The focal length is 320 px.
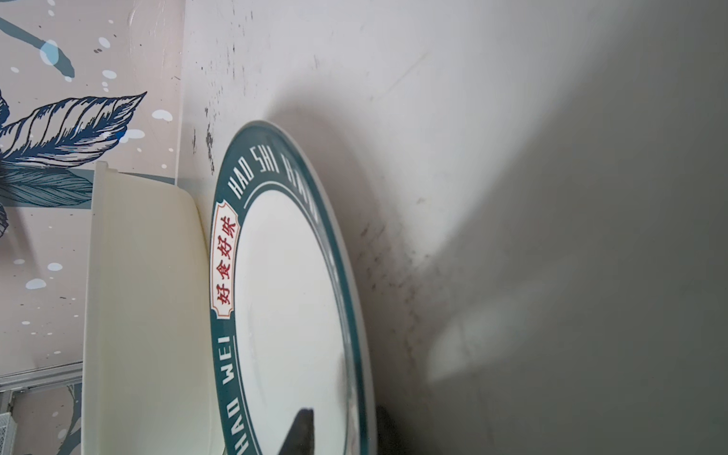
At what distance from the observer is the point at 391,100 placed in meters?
0.09

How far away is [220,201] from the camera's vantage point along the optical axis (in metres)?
0.18

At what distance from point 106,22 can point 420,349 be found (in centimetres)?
51.5

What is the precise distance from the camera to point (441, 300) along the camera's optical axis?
0.08 m

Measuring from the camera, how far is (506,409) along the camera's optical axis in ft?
0.21

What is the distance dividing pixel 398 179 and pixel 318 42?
0.07 meters

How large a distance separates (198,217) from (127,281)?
0.11 meters

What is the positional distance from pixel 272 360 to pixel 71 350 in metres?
0.97

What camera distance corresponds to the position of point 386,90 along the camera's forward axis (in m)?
0.09

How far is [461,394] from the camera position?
0.07m

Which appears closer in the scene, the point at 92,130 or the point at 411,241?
the point at 411,241

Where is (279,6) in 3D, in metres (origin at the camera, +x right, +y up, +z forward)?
(-0.039, 0.095, 0.148)

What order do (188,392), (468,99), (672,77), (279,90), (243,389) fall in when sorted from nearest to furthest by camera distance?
(672,77)
(468,99)
(279,90)
(243,389)
(188,392)

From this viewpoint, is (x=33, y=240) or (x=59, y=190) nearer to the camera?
(x=59, y=190)

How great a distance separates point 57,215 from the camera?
1.698 feet

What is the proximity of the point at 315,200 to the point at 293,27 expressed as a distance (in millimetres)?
93

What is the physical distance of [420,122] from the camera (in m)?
0.08

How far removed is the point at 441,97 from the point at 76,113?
56.7 cm

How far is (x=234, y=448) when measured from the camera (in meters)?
0.18

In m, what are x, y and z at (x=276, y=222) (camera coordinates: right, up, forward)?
(-0.039, 0.002, 0.140)

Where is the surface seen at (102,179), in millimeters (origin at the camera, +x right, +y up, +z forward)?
(-235, 40, 273)

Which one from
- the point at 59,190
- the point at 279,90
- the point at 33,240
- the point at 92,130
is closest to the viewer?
the point at 279,90

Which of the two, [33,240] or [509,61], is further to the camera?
[33,240]
